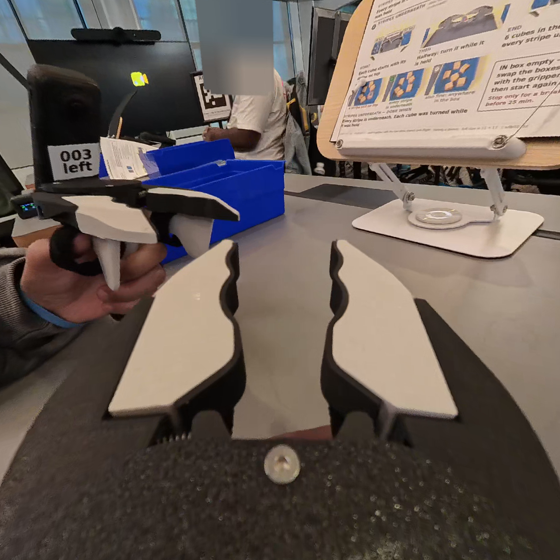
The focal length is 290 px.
the spot at (x=458, y=85) distance from lens ... 11.3 inches
the spot at (x=180, y=122) or the spot at (x=57, y=196) in front ... The spot at (x=57, y=196)
farther object (the spot at (x=102, y=432) | the spot at (x=139, y=296)) ... The spot at (x=139, y=296)
closest between the spot at (x=83, y=51) and the spot at (x=213, y=202) ... The spot at (x=213, y=202)
true distance the spot at (x=57, y=196) to the spot at (x=458, y=85) ... 15.0 inches
est. distance the spot at (x=213, y=202) to the spot at (x=180, y=122) ... 170.3 inches
